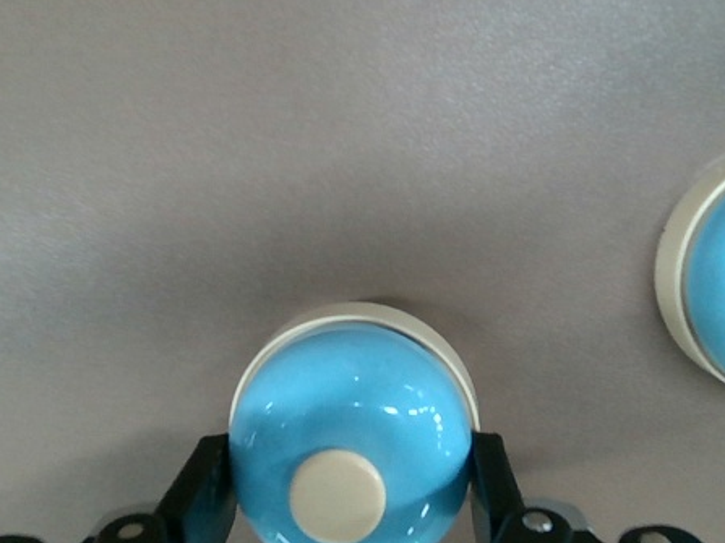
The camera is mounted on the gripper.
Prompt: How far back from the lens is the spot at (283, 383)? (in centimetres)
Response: Roughly 13.8 centimetres

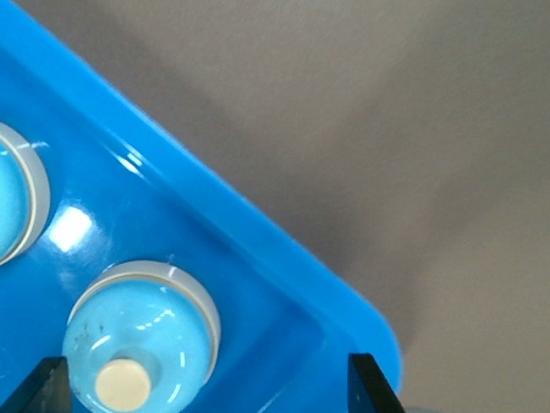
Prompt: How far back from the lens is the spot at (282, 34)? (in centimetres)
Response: Roughly 18.6 centimetres

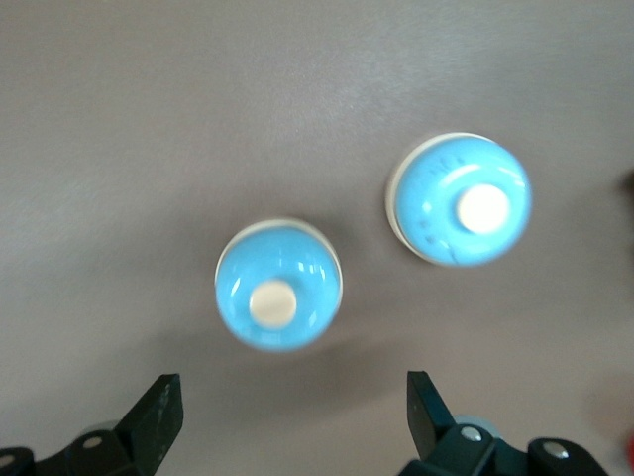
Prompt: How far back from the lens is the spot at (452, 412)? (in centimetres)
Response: Roughly 21.8 centimetres

